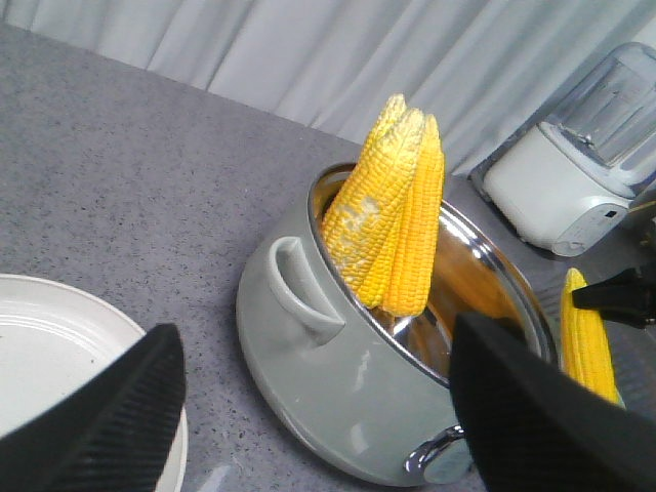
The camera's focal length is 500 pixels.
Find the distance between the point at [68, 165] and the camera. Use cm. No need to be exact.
About 46 cm from the camera.
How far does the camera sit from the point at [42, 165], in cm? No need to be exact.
Looks like 44 cm.
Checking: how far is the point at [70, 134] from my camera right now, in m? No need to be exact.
It's 0.49 m away.
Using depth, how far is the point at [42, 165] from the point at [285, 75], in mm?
Roughly 374 mm.
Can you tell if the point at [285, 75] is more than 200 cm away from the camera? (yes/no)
no
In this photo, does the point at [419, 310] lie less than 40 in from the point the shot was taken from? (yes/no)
yes
